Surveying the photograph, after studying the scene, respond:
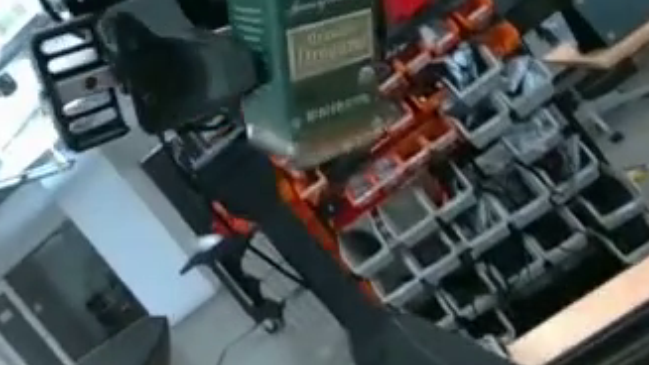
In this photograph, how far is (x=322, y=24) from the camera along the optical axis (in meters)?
0.237

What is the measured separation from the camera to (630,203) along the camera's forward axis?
2216 millimetres

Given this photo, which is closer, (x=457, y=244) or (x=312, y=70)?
(x=312, y=70)

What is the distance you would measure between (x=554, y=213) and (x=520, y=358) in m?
1.558

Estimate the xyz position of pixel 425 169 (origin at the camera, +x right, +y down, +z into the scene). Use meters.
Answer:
(0.330, -0.039, 2.275)

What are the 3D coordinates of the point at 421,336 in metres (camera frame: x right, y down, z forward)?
(0.014, 0.023, 0.097)

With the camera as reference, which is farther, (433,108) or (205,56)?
(433,108)

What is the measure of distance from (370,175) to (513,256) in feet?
1.766

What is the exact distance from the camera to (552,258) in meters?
2.212

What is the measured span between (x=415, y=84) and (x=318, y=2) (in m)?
2.016

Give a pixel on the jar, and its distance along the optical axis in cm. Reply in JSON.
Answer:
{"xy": [302, 8], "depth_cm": 23.1}

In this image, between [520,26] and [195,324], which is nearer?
[520,26]

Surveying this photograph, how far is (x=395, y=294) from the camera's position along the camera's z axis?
2.324m

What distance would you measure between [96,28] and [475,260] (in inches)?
81.15

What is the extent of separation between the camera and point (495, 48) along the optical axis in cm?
219.3

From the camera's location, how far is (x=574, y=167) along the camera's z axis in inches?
87.35

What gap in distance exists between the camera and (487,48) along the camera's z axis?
7.163ft

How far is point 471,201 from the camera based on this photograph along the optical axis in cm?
222.8
